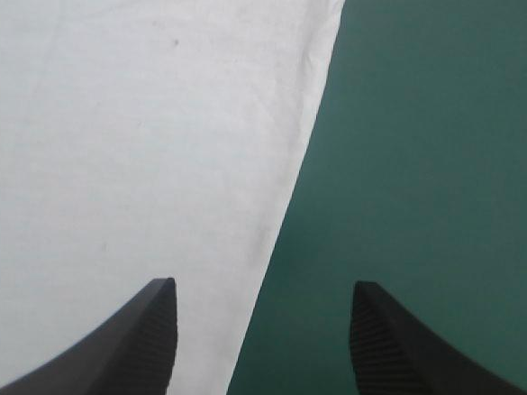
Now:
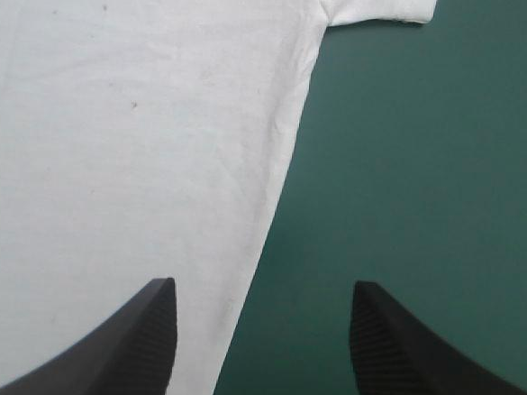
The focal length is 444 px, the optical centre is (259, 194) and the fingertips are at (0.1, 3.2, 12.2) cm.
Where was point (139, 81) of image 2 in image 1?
[181, 19]
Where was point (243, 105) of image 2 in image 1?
[277, 40]
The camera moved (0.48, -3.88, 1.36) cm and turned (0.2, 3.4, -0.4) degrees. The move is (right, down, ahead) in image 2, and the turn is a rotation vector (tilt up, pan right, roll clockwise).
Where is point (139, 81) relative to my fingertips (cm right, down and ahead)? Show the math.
Match in image 1: (181, 19)
Lens distortion: small
Without the rotation = (181, 19) rotated by (-0.2, -3.4, 0.4) degrees = (155, 18)
Disparity in y = 18 − 81 = -63 px
Pixels from centre = 18 − 194 = -176 px
Depth = (focal length × move down − pixels from centre × move ahead) / disparity = (444 × (-3.88) − (-176) × 1.36) / (-63) = (-1722.72 − (-239.36)) / (-63) = -1483.36 / (-63) = 23.5 cm
Right of the camera = (x − centre x) × depth / focal length = (139 − 259) × 23.5 / 444 = -6.4 cm
Down from the camera = (y − centre y) × depth / focal length = (81 − 194) × 23.5 / 444 = -6.0 cm
Offset = (right, down, depth) − fingertips = (-6.4, -6.0, 23.5) − (0.1, 3.2, 12.2) = (-6.5, -9.2, 11.3) cm
If I closed now, would that point be between the fingertips? no
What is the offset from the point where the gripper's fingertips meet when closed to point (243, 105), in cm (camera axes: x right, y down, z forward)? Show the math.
Match in image 1: (277, 40)
Lens distortion: small
Without the rotation = (277, 40) rotated by (-0.2, -3.4, 0.4) degrees = (252, 42)
Disparity in y = 42 − 105 = -63 px
Pixels from centre = 42 − 194 = -152 px
Depth = (focal length × move down − pixels from centre × move ahead) / disparity = (444 × (-3.88) − (-152) × 1.36) / (-63) = (-1722.72 − (-206.72)) / (-63) = -1516 / (-63) = 24.1 cm
Right of the camera = (x − centre x) × depth / focal length = (243 − 259) × 24.1 / 444 = -0.9 cm
Down from the camera = (y − centre y) × depth / focal length = (105 − 194) × 24.1 / 444 = -4.8 cm
Offset = (right, down, depth) − fingertips = (-0.9, -4.8, 24.1) − (0.1, 3.2, 12.2) = (-1.0, -8.0, 11.9) cm
If I closed now, would that point be between the fingertips? no
